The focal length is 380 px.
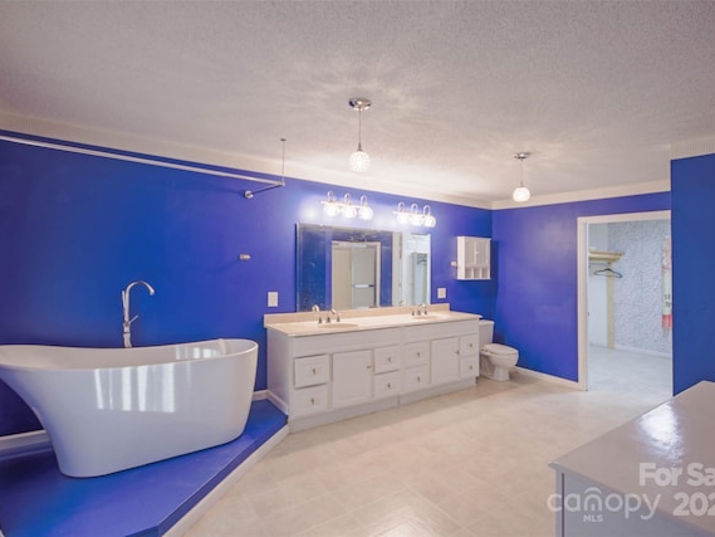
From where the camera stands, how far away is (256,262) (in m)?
3.56

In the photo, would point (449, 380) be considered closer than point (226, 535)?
No

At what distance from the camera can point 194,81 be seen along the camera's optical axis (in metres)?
2.04

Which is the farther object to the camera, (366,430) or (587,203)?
(587,203)

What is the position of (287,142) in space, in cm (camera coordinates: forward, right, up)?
(302, -55, 99)

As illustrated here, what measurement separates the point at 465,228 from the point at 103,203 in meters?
4.06

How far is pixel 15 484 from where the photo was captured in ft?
7.19

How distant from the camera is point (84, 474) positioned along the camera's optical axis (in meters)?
2.26

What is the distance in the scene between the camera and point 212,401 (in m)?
2.55

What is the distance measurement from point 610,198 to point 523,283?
1.43 meters

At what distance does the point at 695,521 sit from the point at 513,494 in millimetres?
1723

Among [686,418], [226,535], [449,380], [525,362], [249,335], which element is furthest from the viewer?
[525,362]

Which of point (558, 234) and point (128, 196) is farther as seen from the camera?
point (558, 234)

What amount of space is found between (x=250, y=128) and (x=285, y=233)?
118cm

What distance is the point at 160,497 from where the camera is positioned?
6.75ft

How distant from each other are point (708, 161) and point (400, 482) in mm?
3174

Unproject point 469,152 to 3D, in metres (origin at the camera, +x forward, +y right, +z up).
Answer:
(3.17, 0.94, 0.97)

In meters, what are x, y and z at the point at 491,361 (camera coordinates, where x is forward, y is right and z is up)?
(4.74, 1.69, -1.16)

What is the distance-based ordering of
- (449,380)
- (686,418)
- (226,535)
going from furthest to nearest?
(449,380), (226,535), (686,418)

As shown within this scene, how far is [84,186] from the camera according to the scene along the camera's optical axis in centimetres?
282

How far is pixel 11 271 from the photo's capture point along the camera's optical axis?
102 inches

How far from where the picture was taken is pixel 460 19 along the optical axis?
1.47 metres

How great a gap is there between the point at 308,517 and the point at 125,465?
1.16 m
